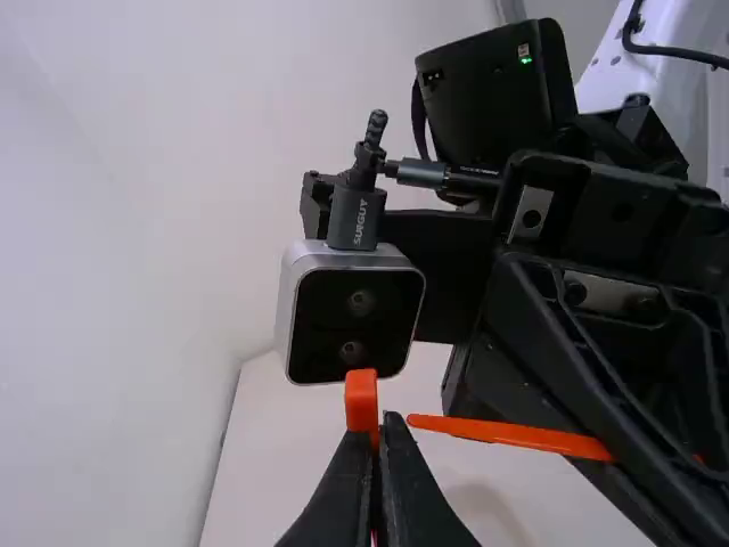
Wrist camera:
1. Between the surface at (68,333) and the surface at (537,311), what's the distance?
~0.636 metres
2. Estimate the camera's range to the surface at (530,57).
~0.189 metres
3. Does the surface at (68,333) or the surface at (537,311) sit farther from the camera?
the surface at (68,333)
